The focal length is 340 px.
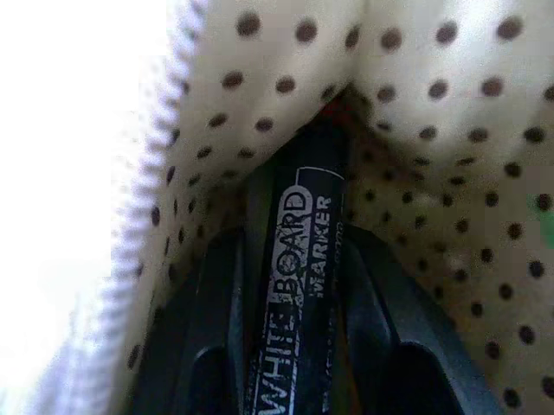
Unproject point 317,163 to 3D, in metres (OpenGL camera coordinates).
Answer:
(0.011, 0.011, -0.086)

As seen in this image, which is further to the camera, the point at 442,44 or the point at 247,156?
the point at 247,156

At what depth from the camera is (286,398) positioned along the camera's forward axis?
0.253ft

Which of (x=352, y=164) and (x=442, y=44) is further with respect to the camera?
(x=352, y=164)

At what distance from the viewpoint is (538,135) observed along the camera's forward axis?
6.8cm

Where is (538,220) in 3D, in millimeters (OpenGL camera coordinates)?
(57, -3, -72)

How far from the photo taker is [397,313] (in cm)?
6.3

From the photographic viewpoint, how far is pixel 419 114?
7.3 cm

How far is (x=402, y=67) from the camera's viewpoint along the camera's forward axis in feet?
0.219

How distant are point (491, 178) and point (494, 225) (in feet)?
0.037

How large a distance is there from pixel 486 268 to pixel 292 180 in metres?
0.052

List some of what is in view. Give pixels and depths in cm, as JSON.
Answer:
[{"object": "black whiteboard marker", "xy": [303, 198], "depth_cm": 8.5}]

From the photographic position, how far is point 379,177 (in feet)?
0.341

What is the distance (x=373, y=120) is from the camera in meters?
0.086

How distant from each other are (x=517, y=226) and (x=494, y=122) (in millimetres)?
25

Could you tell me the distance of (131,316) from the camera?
0.201ft
